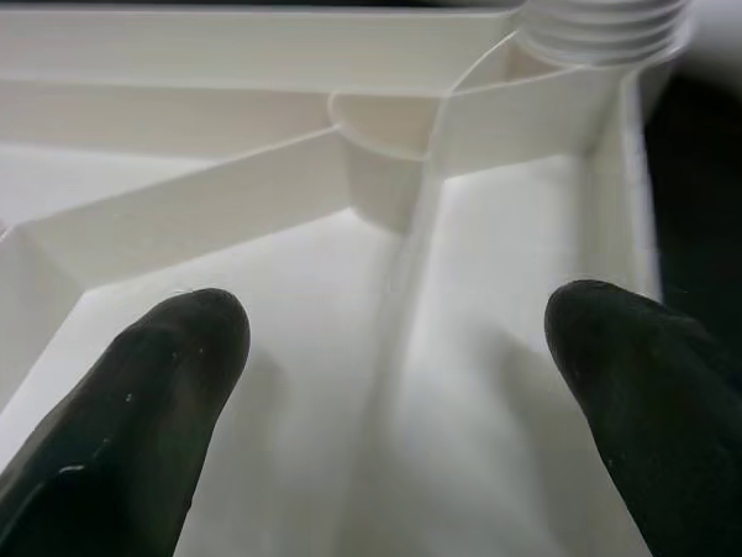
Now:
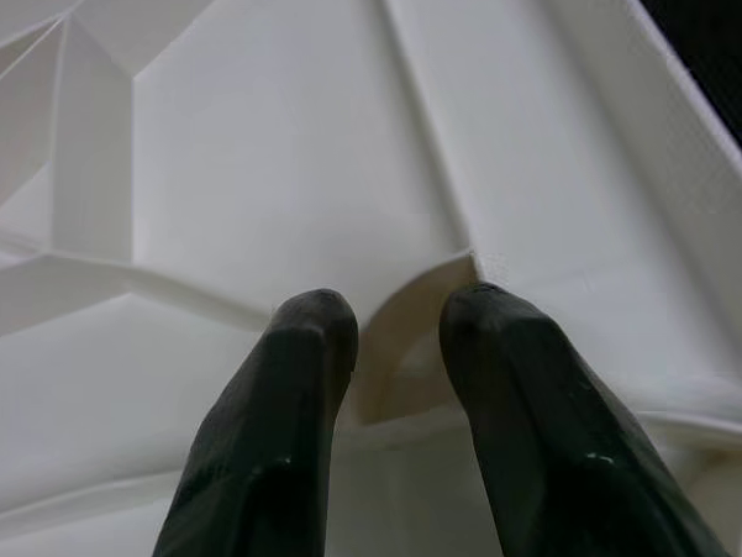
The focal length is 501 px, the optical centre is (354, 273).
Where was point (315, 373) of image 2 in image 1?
on the gripper
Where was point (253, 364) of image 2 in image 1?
on the gripper
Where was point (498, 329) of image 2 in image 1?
on the gripper
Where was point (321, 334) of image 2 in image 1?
on the gripper
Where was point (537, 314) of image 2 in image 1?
on the gripper
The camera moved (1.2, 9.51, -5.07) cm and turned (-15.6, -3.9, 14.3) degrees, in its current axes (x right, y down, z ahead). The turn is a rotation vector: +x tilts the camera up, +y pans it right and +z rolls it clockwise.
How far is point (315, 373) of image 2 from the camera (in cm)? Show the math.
Match in image 1: it moves with the camera, so can't triangulate
Estimated depth: about 6.9 cm
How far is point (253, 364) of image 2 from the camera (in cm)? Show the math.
Match in image 1: it moves with the camera, so can't triangulate
Estimated depth: about 7.1 cm
